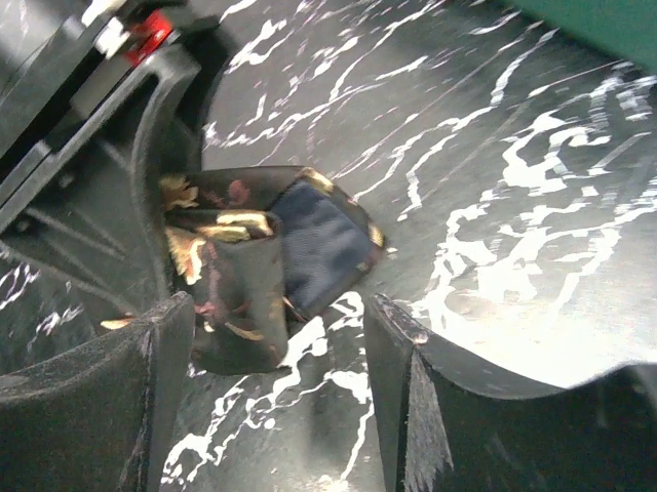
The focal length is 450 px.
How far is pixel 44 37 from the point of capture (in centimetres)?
13.7

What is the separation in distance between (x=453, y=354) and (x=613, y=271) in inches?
5.53

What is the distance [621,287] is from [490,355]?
0.06 meters

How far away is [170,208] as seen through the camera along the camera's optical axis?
0.19 m

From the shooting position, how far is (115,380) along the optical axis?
82 mm

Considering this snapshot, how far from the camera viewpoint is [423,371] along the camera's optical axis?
0.274ft

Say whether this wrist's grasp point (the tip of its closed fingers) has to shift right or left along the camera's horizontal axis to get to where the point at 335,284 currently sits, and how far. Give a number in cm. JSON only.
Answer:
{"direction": "right", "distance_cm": 2.1}

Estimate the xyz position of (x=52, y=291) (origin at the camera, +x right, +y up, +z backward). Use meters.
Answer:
(-0.178, -0.029, -0.273)

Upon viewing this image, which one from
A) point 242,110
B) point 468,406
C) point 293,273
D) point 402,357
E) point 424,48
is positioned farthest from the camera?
point 242,110

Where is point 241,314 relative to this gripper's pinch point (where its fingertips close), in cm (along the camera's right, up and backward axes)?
(-1.8, -0.9, -3.1)

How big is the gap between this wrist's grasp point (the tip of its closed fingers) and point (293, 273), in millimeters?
60

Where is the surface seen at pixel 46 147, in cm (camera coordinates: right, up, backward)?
(-9.6, 3.4, -14.4)

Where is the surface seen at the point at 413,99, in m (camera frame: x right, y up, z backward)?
(0.046, 0.081, -0.251)

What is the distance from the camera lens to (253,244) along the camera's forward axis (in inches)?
6.78

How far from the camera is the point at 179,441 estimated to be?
0.718ft

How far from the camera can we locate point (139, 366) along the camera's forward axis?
0.09 metres

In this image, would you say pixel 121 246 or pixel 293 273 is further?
pixel 293 273

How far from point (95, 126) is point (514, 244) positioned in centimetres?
18.0

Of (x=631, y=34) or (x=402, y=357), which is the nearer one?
(x=402, y=357)

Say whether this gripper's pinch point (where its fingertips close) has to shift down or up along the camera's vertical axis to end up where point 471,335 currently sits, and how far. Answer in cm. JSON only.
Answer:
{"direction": "down", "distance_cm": 2.1}

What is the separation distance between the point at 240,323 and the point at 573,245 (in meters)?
0.15

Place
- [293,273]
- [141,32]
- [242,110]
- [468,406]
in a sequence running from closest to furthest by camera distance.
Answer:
[468,406] → [141,32] → [293,273] → [242,110]

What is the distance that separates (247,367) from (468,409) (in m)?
0.14

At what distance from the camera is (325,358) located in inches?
8.45

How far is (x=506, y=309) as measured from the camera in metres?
0.20

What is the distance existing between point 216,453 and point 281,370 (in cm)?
5.1

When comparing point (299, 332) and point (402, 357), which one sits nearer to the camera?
point (402, 357)
